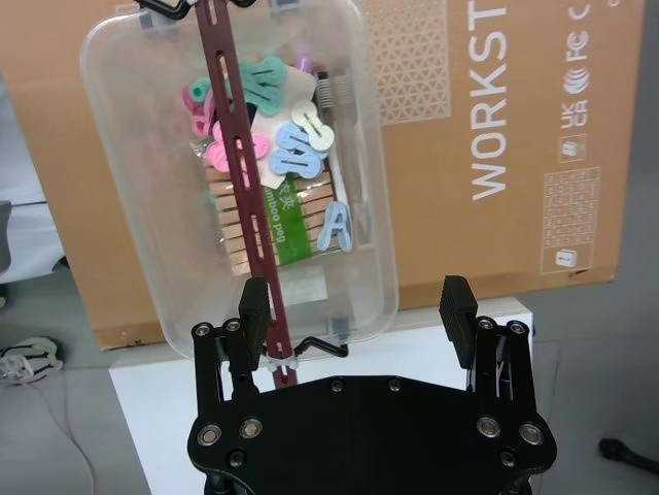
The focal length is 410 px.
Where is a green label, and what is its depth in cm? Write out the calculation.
Location: (286, 226)
Edge pixels: (277, 188), (296, 260)
Size in pixels = sqrt((296 - 277)^2 + (260 - 188)^2) = 74 px
Physical size ≈ 8.1 cm
Distance from the camera = focal length * physical size / size in pixels = 410 * 8.1 / 74 = 44.9 cm
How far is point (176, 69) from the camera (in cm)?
39.5
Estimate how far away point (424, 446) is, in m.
0.106
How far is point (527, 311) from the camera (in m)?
0.467
